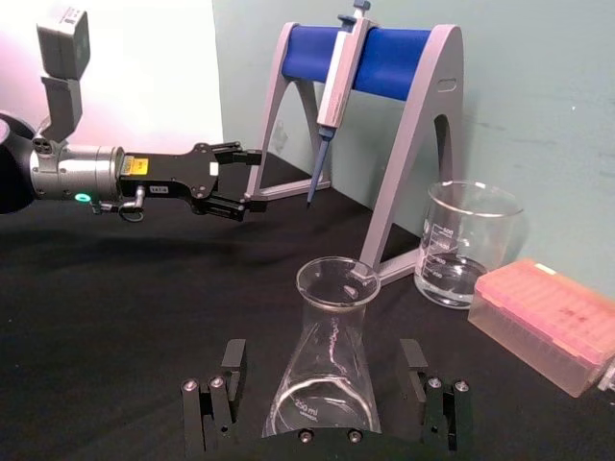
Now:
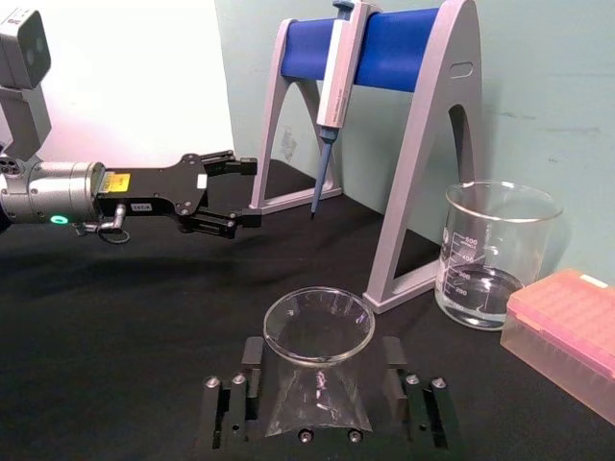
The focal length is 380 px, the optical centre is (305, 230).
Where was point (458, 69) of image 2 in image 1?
[445, 84]
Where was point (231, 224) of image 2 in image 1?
[241, 208]
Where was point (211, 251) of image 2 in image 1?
[211, 234]
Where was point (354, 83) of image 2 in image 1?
[352, 88]
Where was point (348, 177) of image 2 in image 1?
[336, 171]
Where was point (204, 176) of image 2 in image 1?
[215, 164]
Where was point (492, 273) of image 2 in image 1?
[463, 261]
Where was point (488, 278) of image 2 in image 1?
[460, 265]
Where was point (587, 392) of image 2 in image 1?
[534, 357]
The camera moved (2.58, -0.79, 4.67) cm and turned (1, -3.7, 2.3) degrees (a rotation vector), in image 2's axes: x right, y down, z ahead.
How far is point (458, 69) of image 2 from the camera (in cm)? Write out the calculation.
Match in image 1: (445, 84)
Lens distortion: small
With the camera's turn undone = (445, 84) rotated by (-1, 3.7, -2.3) degrees = (466, 82)
Shift in y = 82 - 69 = 13 px
Pixels from centre = 82 - 230 = -148 px
Depth = (focal length × move down - pixels from centre × move ahead) / shift = (380 × (-0.79) - (-148) × 4.67) / 13 = (-300.2 - (-691.16)) / 13 = 390.96 / 13 = 30.1 cm
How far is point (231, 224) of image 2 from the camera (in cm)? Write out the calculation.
Match in image 1: (241, 208)
Lens distortion: small
With the camera's turn undone = (241, 208) rotated by (-1, 3.7, -2.3) degrees = (265, 217)
Shift in x = 265 - 231 = 34 px
Pixels from centre = 265 - 305 = -40 px
Depth = (focal length × move right - pixels from centre × move ahead) / shift = (380 × 2.58 - (-40) × 4.67) / 34 = (980.4 - (-186.8)) / 34 = 1167.2 / 34 = 34.3 cm
